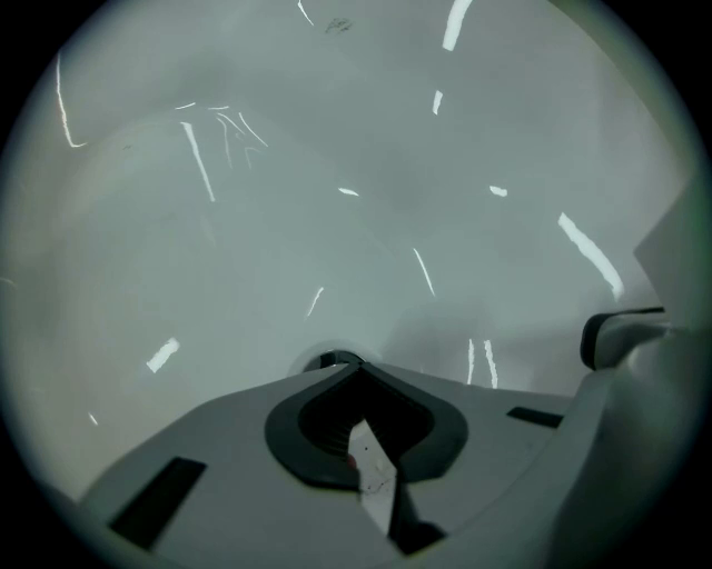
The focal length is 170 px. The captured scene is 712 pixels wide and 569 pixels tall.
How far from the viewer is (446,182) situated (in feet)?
0.55

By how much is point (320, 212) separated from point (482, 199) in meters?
0.19

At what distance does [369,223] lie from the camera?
17.7 cm

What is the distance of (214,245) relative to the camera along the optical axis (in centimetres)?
14.0

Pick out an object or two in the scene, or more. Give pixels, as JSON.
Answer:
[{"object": "drain stopper", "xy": [330, 359]}]

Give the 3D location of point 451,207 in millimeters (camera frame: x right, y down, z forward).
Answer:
(111, -88, 173)

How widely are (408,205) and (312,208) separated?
109 millimetres

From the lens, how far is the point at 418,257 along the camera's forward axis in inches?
6.91

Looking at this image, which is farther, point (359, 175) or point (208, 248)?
point (359, 175)

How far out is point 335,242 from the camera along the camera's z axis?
171 millimetres

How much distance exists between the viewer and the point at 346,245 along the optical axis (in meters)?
0.17

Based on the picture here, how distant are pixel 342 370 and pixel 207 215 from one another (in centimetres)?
20.3

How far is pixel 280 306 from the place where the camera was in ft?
0.50

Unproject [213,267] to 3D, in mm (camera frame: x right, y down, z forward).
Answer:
(-144, -15, 139)

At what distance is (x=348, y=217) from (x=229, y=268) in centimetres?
13.4

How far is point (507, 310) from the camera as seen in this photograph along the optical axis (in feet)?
0.51
